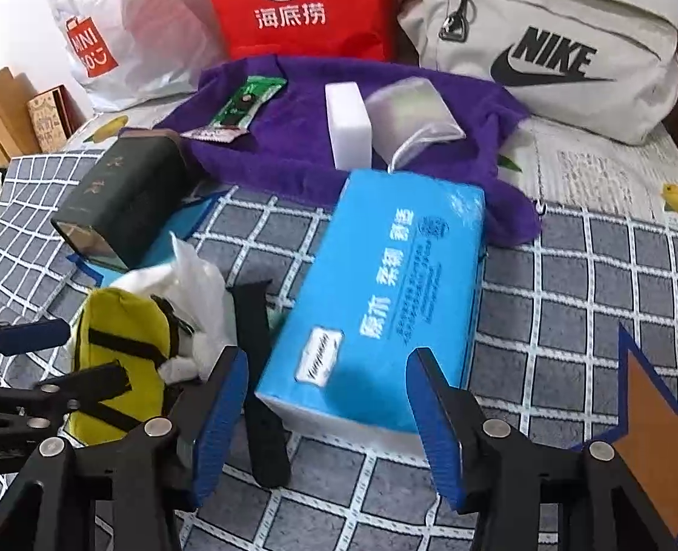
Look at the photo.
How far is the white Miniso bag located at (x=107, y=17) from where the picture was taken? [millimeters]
322
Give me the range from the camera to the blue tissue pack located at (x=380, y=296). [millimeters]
176
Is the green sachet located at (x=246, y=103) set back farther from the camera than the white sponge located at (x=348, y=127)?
Yes
